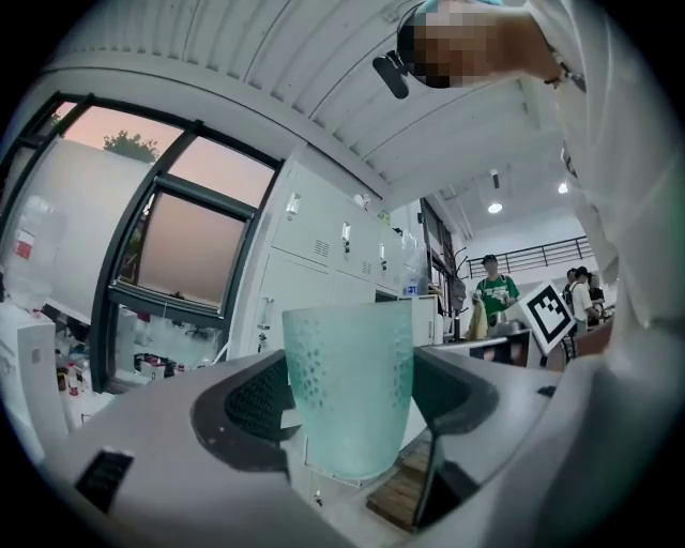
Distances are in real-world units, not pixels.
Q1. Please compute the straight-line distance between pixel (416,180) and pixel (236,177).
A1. The distance is about 187 cm.

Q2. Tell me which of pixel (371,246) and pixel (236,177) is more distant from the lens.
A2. The farther one is pixel (236,177).

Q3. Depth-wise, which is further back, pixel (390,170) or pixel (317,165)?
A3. Farther: pixel (390,170)

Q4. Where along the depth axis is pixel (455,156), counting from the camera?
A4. It's about 129 cm away.

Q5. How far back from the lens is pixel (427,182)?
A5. Roughly 155 cm.

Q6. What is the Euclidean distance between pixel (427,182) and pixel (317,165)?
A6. Straight line: 120 cm.

